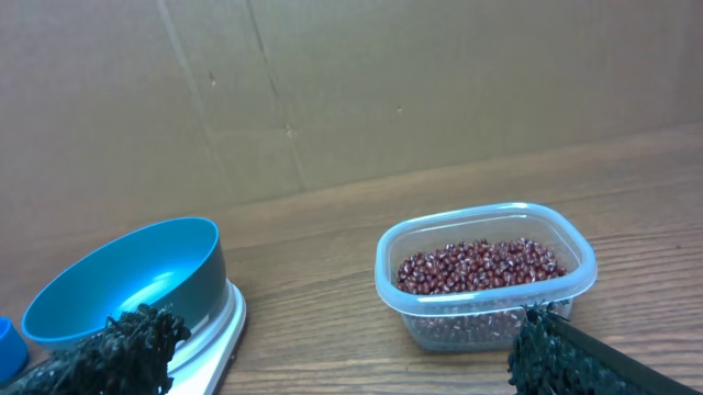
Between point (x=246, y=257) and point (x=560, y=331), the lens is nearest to point (x=560, y=331).
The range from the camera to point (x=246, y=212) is 63 centimeters.
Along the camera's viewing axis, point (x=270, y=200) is 65 centimeters out.
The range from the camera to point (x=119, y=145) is 64 centimeters.
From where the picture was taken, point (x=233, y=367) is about 32 centimeters away.
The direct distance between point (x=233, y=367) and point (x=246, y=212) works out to 34 centimeters.
